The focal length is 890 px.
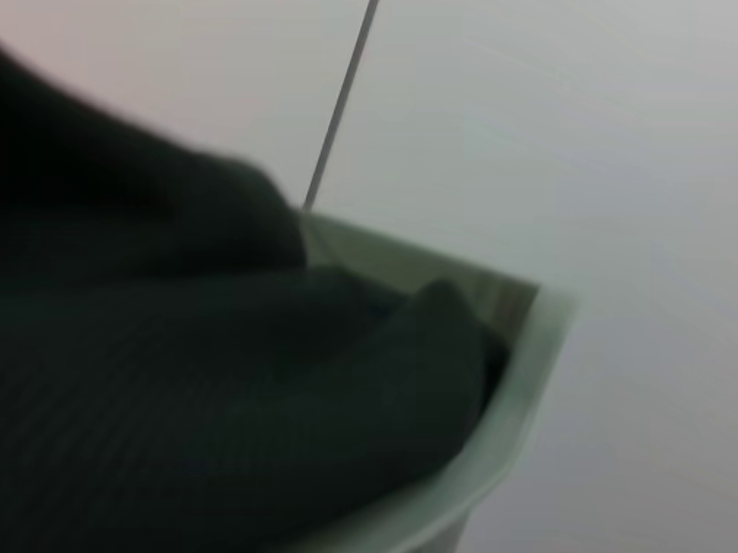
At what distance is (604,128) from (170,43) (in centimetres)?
24.1

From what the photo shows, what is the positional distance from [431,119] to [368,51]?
0.162ft

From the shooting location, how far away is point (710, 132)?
1.695 ft

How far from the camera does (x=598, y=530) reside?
1.723 ft

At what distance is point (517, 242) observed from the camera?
500mm

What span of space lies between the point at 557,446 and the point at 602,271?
104 millimetres

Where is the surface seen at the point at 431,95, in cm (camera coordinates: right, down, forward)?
(3.4, -9.8, 47.8)

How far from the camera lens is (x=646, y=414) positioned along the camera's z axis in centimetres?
52.5

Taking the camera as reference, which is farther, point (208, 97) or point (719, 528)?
point (719, 528)

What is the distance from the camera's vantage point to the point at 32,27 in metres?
0.421

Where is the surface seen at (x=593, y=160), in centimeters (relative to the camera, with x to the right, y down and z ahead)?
(12.6, -6.6, 50.3)

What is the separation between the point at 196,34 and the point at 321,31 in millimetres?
63

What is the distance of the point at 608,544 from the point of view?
1.731ft

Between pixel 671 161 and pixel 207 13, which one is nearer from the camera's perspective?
pixel 207 13

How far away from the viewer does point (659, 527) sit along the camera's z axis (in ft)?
1.751

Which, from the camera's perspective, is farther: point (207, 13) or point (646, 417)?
point (646, 417)

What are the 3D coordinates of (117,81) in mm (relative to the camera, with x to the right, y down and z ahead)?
(-124, -96, 437)

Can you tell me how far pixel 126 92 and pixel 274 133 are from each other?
7.6 centimetres

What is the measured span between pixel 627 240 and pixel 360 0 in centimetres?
20.3

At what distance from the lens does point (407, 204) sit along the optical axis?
1.588ft

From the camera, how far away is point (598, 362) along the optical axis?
20.34 inches
